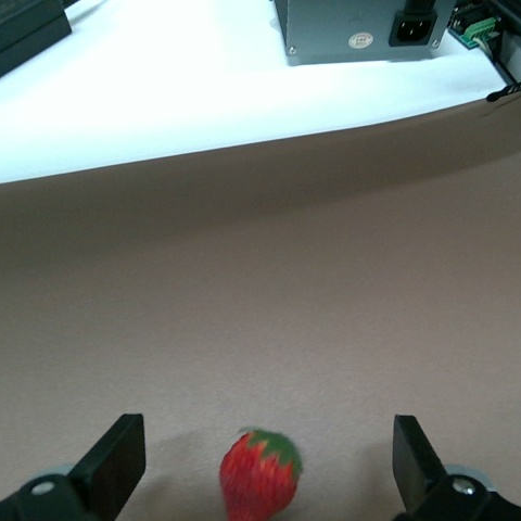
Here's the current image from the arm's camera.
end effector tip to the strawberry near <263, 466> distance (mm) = 16
